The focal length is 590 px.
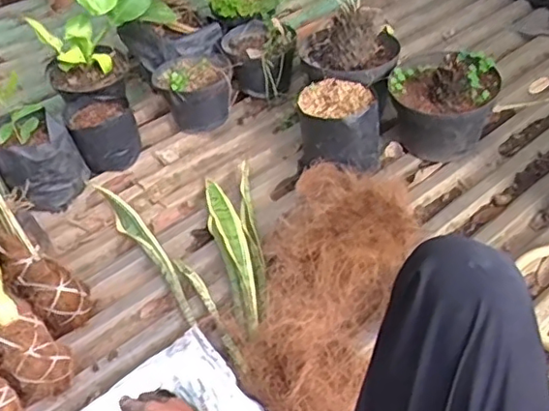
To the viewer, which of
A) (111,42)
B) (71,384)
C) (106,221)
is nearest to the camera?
(71,384)

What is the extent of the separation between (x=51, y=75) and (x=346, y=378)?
0.902 meters

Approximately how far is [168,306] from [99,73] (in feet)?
1.888

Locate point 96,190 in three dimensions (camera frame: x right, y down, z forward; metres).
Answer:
(-0.352, -0.028, 1.202)

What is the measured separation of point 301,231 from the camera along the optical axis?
0.962m

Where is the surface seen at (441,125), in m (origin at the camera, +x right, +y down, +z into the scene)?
(0.315, -0.152, 1.102)

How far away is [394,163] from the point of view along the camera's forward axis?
1193 mm

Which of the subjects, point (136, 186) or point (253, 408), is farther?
point (136, 186)

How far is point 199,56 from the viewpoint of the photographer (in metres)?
1.338

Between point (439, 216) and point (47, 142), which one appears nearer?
point (439, 216)

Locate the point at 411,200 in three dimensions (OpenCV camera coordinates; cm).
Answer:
(24.6, -0.9, 104.3)

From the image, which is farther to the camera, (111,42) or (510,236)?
(111,42)

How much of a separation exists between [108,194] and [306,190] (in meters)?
0.386

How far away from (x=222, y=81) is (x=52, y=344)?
0.621 m

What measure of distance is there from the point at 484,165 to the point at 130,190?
71.1cm

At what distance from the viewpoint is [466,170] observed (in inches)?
45.14

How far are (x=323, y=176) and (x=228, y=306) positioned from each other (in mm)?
303

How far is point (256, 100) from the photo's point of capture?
1.386 metres

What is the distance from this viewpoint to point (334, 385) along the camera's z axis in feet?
2.634

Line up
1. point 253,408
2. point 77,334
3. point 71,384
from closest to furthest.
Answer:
point 253,408 → point 71,384 → point 77,334

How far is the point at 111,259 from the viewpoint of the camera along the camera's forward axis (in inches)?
43.34

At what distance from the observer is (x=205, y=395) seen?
0.801 metres

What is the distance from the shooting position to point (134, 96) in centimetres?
150.3
